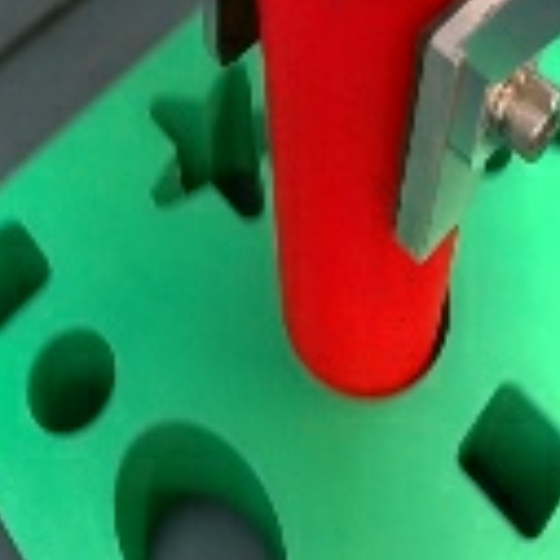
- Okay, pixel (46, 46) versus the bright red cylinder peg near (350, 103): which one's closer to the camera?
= bright red cylinder peg near (350, 103)
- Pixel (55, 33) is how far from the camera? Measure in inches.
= 13
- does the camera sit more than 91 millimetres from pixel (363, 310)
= Yep.
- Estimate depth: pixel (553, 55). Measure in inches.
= 10
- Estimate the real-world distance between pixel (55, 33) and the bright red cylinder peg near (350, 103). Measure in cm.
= 24
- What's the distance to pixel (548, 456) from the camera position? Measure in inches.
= 8
